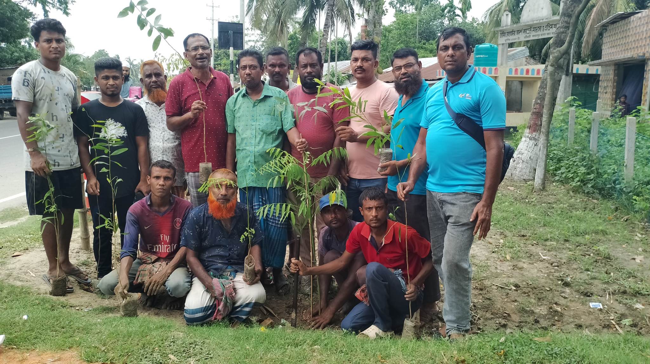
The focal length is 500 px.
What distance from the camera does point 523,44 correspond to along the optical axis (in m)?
29.7

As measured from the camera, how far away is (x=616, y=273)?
5.14 metres

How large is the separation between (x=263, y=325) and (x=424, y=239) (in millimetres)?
1472

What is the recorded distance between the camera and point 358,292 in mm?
4059

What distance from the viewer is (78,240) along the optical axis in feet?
20.7

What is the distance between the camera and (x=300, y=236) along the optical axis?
165 inches

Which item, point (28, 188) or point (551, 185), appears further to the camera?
point (551, 185)

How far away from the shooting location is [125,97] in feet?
37.2

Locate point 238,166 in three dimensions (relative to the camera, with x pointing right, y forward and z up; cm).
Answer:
(-79, 453, 14)

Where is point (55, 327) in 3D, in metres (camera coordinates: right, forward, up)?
(-1.91, 3.51, -1.03)

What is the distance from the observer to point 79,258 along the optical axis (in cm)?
568

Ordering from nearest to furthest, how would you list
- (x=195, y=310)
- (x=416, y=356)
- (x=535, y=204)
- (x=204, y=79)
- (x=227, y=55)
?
(x=416, y=356), (x=195, y=310), (x=204, y=79), (x=535, y=204), (x=227, y=55)

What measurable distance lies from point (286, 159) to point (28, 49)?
31975 millimetres

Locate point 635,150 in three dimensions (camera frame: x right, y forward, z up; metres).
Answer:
(4.46, 7.11, 0.45)

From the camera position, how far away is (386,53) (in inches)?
1484

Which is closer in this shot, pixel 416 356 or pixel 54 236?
pixel 416 356

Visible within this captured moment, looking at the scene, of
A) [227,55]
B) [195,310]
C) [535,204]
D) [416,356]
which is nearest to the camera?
[416,356]

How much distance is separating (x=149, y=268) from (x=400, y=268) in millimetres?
2164

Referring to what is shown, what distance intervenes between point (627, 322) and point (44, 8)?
3264 centimetres

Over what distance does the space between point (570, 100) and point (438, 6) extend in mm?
33074

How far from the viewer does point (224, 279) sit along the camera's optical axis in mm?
4172

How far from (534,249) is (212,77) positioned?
4206mm
